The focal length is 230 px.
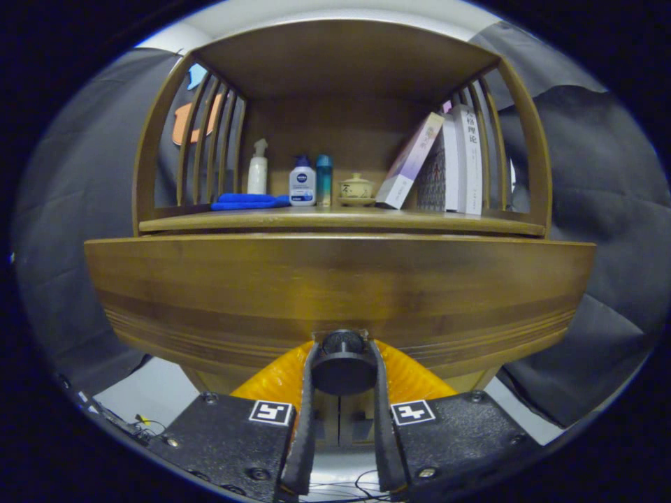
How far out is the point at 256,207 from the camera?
40.4 cm

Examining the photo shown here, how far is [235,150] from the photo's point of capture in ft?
1.59

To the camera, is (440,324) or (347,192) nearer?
(440,324)

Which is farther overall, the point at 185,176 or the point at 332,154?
the point at 332,154

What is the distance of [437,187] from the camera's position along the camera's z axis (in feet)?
1.37

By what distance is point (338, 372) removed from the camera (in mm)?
92

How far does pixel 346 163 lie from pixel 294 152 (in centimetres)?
13.9

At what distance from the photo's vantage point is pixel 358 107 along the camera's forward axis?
48.8 cm

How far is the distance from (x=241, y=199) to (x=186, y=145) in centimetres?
17.3

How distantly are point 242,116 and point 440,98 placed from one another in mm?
545

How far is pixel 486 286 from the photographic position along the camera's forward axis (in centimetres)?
12.5

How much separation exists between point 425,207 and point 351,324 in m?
0.45

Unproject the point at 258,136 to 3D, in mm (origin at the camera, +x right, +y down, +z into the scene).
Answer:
(-213, -359, 512)

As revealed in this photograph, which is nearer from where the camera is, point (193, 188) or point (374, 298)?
point (374, 298)

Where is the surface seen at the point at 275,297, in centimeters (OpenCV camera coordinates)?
(-3.6, 3.1, 12.8)

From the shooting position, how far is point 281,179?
21.42 inches

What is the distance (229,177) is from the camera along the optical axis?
0.49 m

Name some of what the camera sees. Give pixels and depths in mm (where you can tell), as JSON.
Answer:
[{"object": "blue cap", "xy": [303, 161], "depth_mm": 489}, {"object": "countertop", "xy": [341, 221]}]
